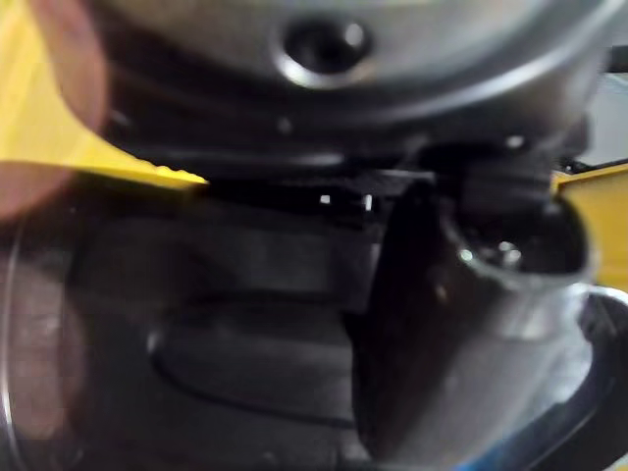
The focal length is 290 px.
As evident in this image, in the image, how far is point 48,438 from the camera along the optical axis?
96mm

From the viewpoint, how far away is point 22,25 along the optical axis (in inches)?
5.28

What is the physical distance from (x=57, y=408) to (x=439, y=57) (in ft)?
0.467

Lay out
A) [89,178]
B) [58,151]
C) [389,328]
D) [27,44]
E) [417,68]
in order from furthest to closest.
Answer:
[58,151] > [27,44] > [89,178] > [389,328] > [417,68]

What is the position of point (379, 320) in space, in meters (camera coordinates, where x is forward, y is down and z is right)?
(0.068, 0.016, 0.012)

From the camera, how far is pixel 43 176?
88mm

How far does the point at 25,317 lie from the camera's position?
0.303 feet

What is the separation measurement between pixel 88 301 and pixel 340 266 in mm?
81

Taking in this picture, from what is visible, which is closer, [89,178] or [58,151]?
[89,178]

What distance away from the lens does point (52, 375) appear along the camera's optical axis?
0.096 metres

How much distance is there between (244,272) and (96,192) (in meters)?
0.050

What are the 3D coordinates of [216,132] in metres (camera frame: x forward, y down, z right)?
(0.048, -0.019, -0.018)

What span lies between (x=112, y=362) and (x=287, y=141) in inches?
3.85

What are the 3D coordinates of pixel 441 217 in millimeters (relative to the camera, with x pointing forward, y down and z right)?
(51, -6, 20)

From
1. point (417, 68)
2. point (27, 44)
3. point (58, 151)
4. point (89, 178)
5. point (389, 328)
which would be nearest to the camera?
point (417, 68)

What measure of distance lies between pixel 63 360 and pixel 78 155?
0.474 feet

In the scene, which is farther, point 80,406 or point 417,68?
point 80,406

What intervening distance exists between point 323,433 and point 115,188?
0.345 feet

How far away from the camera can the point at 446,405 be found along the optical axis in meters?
0.056

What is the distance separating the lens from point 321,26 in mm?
37

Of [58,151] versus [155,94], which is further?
[58,151]

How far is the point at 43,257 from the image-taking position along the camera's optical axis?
9.1 cm

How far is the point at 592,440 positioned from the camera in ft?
0.465
